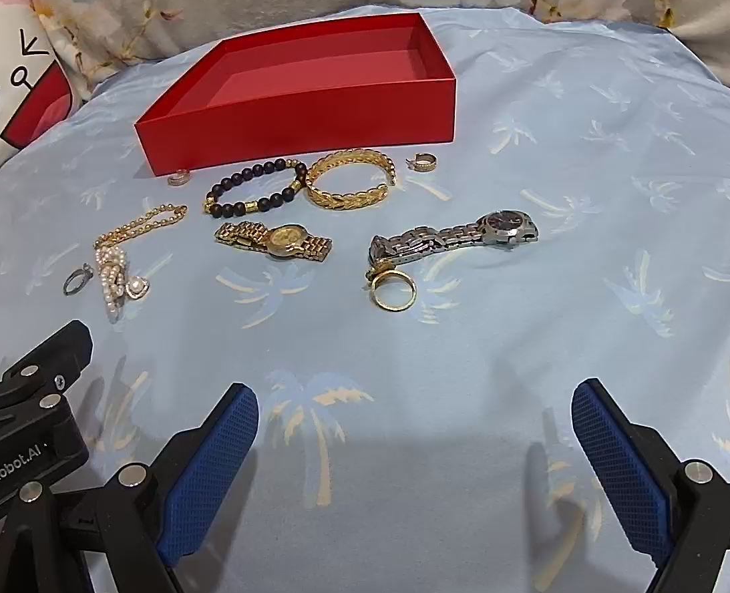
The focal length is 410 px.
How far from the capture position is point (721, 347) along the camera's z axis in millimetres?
135

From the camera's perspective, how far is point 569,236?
0.199m

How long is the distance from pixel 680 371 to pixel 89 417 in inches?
10.15

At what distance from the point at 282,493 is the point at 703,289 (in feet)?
0.709

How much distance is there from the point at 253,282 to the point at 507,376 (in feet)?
0.411

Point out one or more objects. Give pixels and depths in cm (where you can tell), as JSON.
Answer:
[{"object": "pearl bracelet", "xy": [115, 282]}, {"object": "silver watch", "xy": [453, 236], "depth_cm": 20.2}, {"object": "gold bangle", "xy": [350, 178]}, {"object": "empty red box", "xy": [306, 121], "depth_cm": 26.1}, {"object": "gold ring", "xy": [391, 288]}, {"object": "gold watch", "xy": [274, 240], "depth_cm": 20.9}]

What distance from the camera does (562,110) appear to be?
0.300m

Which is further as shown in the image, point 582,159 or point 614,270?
point 582,159

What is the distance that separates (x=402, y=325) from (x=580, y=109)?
28.1 cm

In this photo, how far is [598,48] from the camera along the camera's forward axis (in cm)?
36.9

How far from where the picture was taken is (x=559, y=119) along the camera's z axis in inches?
11.48

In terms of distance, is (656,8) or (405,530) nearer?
(405,530)

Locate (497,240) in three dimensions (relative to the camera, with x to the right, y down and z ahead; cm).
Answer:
(6.6, -2.8, 19.8)

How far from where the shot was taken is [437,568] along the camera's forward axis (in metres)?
0.105

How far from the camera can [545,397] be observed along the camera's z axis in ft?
0.458

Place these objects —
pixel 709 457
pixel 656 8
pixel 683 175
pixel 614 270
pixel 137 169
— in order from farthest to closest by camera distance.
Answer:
pixel 656 8, pixel 137 169, pixel 683 175, pixel 614 270, pixel 709 457

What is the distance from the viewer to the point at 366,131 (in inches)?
10.54

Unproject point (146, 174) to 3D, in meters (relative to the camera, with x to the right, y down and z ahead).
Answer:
(-0.184, -0.097, 0.299)
